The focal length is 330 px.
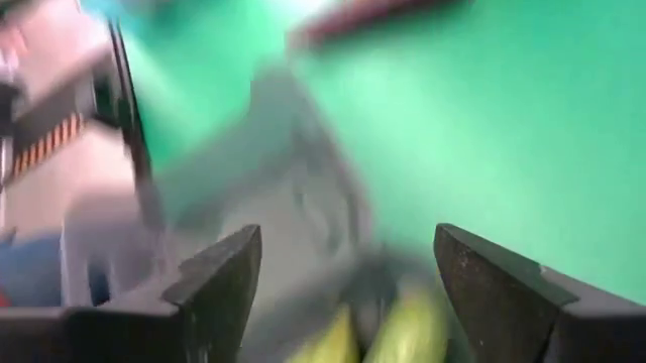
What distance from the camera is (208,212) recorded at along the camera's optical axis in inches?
11.92

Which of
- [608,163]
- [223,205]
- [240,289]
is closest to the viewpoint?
[240,289]

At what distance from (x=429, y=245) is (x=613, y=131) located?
135 mm

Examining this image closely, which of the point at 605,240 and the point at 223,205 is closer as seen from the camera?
the point at 605,240

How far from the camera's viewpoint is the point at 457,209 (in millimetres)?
226

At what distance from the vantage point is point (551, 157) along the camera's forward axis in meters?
0.21

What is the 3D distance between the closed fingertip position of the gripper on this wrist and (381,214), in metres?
0.14

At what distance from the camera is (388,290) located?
22.5cm

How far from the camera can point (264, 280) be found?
264 mm

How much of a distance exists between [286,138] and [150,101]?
0.734ft

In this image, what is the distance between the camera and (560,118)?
0.22 meters

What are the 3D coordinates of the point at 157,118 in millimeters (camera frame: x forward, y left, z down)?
(393, 200, -76)

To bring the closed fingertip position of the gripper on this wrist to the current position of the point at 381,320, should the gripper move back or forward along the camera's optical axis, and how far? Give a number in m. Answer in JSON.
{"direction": "forward", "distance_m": 0.111}

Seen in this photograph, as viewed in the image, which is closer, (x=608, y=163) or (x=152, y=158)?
(x=608, y=163)

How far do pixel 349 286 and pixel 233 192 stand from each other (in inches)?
5.56

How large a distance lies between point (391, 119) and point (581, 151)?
130 mm

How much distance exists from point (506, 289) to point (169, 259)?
282mm

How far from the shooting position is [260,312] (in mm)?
255

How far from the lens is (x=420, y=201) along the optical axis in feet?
0.78

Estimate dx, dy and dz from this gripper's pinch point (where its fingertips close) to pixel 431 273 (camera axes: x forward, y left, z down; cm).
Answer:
(10.8, -6.2, 4.4)

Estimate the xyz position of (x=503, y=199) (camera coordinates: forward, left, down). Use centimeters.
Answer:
(21.6, -12.0, 1.2)

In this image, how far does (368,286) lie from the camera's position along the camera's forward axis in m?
0.23

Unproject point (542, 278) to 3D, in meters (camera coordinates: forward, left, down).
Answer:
(0.068, -0.046, 0.021)

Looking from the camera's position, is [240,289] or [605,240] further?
[605,240]

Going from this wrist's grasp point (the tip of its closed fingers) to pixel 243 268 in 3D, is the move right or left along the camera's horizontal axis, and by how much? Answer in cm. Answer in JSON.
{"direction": "left", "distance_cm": 3.0}

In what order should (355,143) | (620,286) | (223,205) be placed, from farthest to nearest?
1. (223,205)
2. (355,143)
3. (620,286)

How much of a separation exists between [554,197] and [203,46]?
0.40 meters
